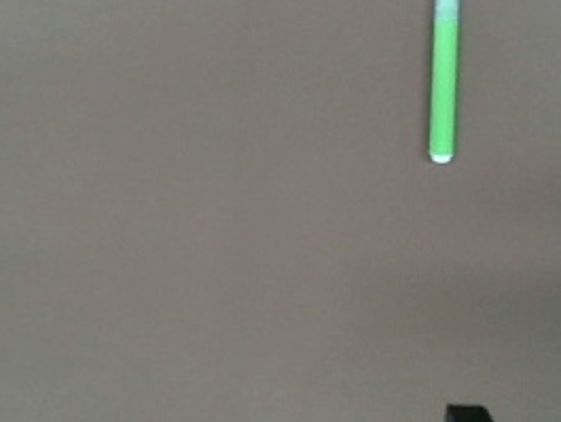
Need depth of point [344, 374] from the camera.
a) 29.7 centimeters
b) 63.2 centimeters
b

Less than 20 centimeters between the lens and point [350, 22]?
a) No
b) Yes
a

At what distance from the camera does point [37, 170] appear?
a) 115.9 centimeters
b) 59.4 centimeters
b

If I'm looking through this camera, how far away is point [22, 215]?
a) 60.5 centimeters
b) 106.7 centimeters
a

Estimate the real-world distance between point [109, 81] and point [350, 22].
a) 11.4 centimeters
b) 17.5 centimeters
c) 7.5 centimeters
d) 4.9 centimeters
b

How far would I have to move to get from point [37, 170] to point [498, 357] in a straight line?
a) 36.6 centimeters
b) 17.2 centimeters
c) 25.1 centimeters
a

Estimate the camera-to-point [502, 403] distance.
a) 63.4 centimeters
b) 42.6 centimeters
a

